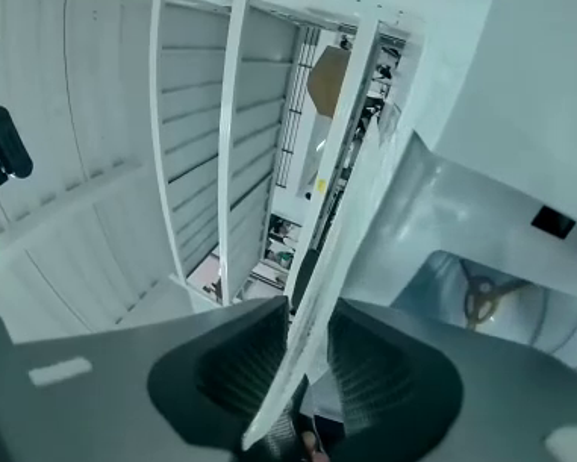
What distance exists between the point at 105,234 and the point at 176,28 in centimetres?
209.0

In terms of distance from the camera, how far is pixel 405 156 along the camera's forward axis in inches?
2.63

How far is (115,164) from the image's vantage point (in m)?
1.818

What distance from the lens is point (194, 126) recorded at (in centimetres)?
120.7

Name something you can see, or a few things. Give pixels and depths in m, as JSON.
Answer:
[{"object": "drive hub", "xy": [491, 297], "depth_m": 0.223}]

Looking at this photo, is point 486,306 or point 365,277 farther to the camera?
point 486,306

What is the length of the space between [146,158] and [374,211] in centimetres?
242.7

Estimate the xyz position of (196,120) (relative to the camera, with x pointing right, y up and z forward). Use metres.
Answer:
(-0.554, 0.620, 1.189)

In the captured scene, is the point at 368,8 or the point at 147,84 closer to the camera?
the point at 368,8

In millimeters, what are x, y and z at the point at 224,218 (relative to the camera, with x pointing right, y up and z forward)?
(-318, 55, 1136)

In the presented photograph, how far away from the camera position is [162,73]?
31.85 inches

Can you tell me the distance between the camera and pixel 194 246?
5.846 ft

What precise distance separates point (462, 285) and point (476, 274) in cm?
3.4

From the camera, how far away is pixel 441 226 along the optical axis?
0.077 meters

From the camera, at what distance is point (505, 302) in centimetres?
20.0

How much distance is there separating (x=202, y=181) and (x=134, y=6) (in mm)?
1472

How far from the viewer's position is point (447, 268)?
0.352m

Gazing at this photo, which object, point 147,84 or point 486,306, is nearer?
point 486,306
